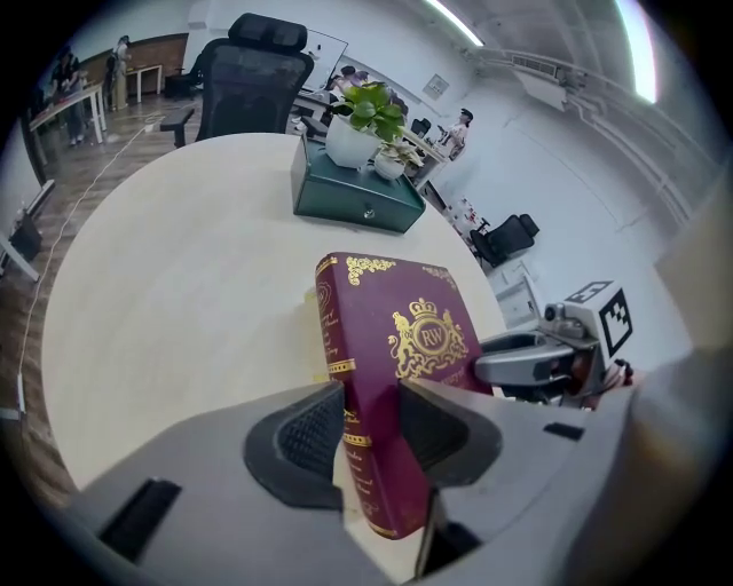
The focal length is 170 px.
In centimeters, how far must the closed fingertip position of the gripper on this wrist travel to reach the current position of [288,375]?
10.6

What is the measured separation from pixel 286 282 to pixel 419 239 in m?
0.344

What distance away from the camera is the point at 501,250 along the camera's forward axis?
204.1 centimetres

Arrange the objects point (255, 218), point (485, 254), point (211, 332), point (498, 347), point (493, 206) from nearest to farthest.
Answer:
point (211, 332), point (498, 347), point (255, 218), point (485, 254), point (493, 206)

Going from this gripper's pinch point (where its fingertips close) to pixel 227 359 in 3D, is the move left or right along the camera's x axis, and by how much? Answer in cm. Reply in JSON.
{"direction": "left", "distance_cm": 14.4}

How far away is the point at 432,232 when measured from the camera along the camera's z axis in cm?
48.5

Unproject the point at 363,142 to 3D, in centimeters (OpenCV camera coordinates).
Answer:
(-0.7, -24.2, 22.1)

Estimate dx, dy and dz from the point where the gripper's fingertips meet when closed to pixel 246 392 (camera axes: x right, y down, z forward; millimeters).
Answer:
(-123, 40, 21)

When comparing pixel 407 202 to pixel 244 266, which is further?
pixel 407 202

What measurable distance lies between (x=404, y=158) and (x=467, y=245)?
257.7 centimetres

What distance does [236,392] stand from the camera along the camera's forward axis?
0.126 m

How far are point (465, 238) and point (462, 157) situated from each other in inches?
81.06

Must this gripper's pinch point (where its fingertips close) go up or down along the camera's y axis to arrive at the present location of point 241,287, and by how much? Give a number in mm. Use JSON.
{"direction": "up", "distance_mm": 61}

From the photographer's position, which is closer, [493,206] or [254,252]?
[254,252]

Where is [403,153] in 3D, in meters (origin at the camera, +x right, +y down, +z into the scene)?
(0.068, -0.267, 0.270)

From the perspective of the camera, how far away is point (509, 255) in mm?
1982

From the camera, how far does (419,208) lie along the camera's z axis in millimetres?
331

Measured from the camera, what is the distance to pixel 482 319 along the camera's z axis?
42.8 cm

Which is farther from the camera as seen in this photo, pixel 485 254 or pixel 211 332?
pixel 485 254

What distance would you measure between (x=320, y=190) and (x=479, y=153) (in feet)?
12.967

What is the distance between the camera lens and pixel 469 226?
2.169 metres

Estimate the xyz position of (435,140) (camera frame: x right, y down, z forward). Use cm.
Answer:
(118.8, -270.7, 229.9)

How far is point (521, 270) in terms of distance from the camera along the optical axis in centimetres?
170.4

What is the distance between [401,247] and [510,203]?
3.044 m

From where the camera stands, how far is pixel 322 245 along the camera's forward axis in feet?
0.834

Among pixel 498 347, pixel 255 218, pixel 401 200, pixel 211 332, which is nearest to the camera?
pixel 211 332

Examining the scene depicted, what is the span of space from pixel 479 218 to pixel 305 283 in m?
3.220
